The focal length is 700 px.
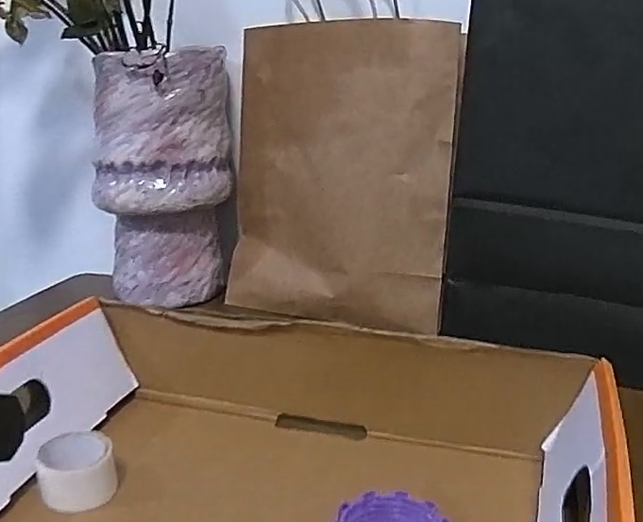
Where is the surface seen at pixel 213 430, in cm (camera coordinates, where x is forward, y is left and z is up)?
(43.4, 7.0, -10.6)

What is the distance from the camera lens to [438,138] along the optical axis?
57.6 centimetres

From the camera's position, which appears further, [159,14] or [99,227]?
[99,227]

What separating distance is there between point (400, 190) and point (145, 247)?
242 millimetres

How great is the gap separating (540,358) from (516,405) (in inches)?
1.33

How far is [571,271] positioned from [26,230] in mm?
665

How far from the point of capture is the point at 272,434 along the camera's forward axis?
1.410 feet

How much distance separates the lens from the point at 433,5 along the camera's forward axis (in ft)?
2.00

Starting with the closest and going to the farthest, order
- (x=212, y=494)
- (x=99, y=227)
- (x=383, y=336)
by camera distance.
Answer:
(x=212, y=494)
(x=383, y=336)
(x=99, y=227)

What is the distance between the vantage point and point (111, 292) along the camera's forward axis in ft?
2.36

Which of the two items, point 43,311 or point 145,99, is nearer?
point 145,99

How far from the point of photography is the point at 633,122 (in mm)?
469

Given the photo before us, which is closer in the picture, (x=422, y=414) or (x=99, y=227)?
(x=422, y=414)

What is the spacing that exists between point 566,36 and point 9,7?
48.2cm

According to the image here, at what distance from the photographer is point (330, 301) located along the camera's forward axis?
62.0cm

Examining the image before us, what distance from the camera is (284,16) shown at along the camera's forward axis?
2.175ft

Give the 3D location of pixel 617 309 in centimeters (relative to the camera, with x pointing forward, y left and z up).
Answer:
(49.8, -22.2, -3.2)

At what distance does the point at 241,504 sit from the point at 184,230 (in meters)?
0.34

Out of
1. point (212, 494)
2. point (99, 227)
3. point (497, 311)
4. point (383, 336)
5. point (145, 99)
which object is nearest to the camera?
point (212, 494)

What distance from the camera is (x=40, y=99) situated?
31.43 inches

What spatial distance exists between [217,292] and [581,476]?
45.9 centimetres

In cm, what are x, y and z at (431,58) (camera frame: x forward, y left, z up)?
(56.9, -8.7, 17.2)

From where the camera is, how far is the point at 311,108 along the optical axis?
2.022 ft
